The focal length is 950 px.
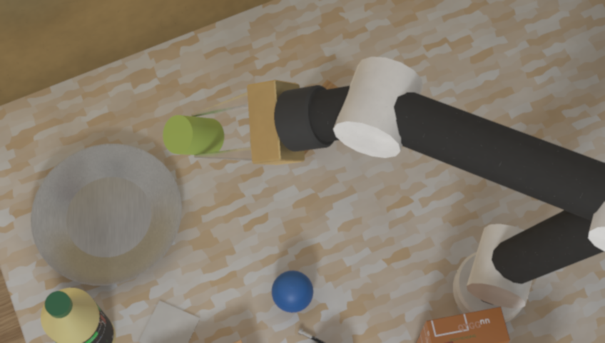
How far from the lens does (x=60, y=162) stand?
135.4 centimetres

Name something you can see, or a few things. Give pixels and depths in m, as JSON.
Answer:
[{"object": "bottle", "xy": [75, 319], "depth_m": 1.132}, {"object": "cylinder", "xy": [192, 135], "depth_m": 1.128}]

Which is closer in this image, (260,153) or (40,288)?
(260,153)

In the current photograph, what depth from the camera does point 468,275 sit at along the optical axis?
1271mm

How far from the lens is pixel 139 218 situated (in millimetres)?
1338

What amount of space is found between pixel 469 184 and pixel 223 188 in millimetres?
354

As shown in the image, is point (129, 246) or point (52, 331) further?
point (129, 246)

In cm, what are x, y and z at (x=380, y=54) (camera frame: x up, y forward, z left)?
(17.8, 144.2, -11.9)

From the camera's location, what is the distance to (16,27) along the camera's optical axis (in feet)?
4.153

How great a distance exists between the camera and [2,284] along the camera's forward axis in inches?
76.02

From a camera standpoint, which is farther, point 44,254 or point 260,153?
point 44,254

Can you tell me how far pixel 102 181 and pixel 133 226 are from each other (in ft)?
0.279

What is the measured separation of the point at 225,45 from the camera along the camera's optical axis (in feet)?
4.756

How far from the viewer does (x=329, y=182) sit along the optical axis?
1.362 metres

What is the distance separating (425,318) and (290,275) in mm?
195

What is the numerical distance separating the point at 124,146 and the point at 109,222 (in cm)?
11.3

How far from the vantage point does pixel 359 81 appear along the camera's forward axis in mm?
1007

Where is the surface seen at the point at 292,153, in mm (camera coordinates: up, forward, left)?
(21, 1085, 11)
